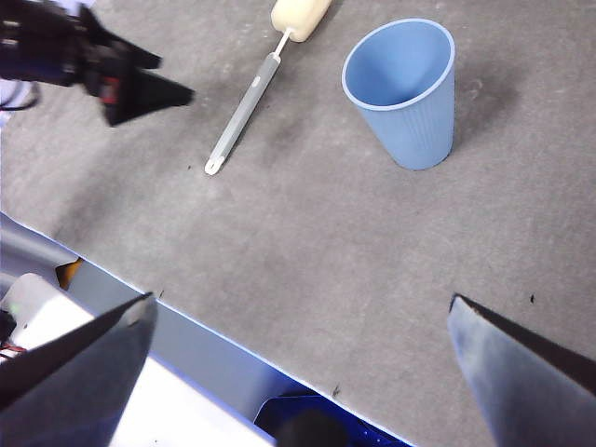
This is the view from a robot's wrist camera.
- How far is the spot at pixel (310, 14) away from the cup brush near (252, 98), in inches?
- around 4.7 inches
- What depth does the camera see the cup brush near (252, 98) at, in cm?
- around 50.4 centimetres
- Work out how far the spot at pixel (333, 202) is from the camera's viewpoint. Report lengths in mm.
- around 409 millimetres
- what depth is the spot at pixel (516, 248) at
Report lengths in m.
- around 0.323 metres
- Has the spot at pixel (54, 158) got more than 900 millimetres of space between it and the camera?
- no
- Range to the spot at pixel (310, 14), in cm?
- around 49.8 centimetres
